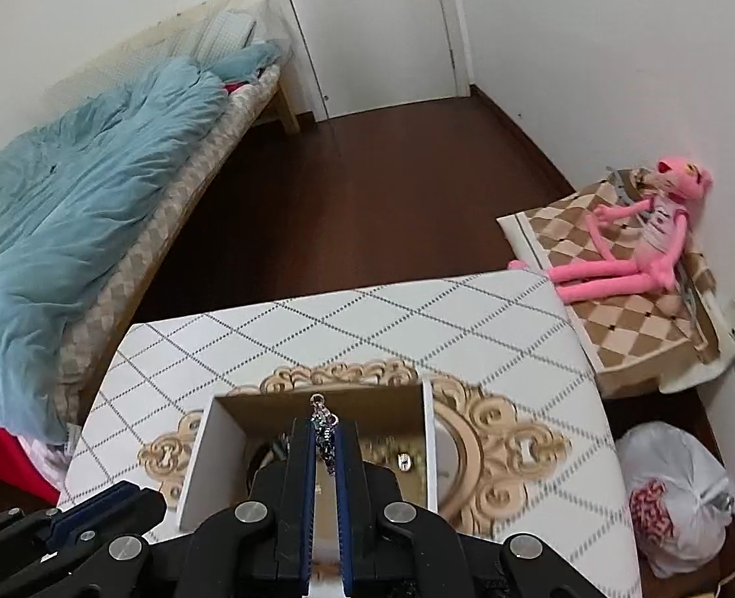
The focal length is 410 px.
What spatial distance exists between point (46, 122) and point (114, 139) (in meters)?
1.25

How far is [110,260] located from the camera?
0.63m

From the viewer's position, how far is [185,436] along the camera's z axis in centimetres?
37.2

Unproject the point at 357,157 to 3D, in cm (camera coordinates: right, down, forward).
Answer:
(-3.7, -64.9, 179.2)

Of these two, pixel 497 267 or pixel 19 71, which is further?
pixel 19 71

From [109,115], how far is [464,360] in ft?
6.17

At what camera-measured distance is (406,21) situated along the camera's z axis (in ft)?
6.09

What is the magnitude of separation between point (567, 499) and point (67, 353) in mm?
686

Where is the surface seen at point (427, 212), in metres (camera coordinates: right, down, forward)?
(0.209, -0.294, 1.365)

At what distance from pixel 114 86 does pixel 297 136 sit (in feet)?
3.54

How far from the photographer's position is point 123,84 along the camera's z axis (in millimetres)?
1605

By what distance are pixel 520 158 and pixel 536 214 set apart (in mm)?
829

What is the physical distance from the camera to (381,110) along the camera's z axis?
2.21 metres

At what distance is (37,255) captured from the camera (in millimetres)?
497

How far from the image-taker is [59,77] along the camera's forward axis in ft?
5.75

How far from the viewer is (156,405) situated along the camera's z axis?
409mm

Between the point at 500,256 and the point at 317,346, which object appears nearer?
the point at 317,346

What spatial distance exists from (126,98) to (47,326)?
159.0 centimetres

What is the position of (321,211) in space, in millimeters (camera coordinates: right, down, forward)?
(-167, -328, 1499)

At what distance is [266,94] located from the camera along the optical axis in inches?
62.13

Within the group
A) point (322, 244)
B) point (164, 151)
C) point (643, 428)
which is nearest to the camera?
point (643, 428)

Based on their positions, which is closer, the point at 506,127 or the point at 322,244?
the point at 322,244

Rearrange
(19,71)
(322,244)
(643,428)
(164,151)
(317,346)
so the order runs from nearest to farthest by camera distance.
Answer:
(317,346)
(643,428)
(164,151)
(322,244)
(19,71)
